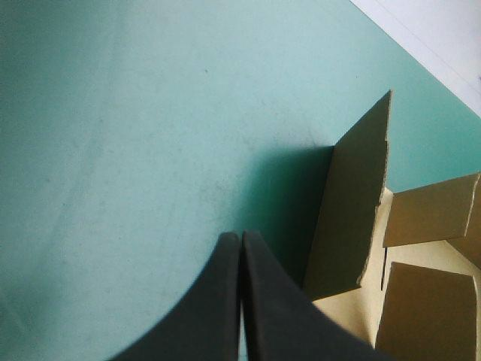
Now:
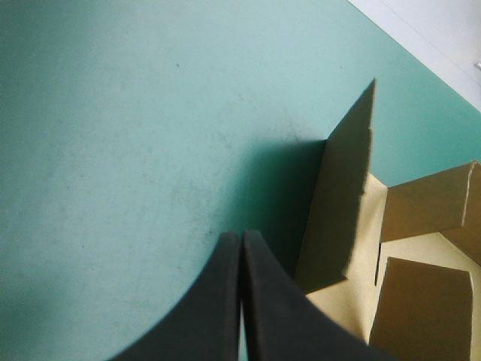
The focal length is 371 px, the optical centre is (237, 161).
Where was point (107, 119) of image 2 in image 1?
[142, 121]
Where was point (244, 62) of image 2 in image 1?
[267, 70]
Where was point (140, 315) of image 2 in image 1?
[170, 305]
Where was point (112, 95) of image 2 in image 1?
[146, 97]
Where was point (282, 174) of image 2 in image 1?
[300, 178]
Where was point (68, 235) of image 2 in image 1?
[107, 228]
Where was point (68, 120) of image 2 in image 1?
[108, 120]
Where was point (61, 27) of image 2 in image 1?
[101, 32]
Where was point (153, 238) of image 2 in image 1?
[182, 234]
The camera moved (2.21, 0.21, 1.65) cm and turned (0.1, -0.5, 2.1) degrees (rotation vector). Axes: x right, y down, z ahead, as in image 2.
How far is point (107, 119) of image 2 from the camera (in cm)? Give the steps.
Match in image 1: (142, 121)
Lens distortion: small
Without the rotation = (142, 121) rotated by (-0.1, 0.5, -2.1) degrees = (144, 125)
Disparity in x = 144 - 107 = 37 px
Pixels from centre = 144 - 237 = -93 px
Depth = (focal length × move right - pixels from centre × move ahead) / disparity = (371 × 2.21 - (-93) × 1.65) / 37 = (819.91 - (-153.45)) / 37 = 973.36 / 37 = 26.3 cm
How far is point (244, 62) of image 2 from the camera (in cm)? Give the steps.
Match in image 1: (267, 70)
Lens distortion: small
Without the rotation = (267, 70) rotated by (-0.1, 0.5, -2.1) degrees = (267, 70)
Disparity in x = 267 - 244 = 23 px
Pixels from centre = 267 - 237 = 30 px
Depth = (focal length × move right - pixels from centre × move ahead) / disparity = (371 × 2.21 - 30 × 1.65) / 23 = (819.91 - 49.5) / 23 = 770.41 / 23 = 33.5 cm
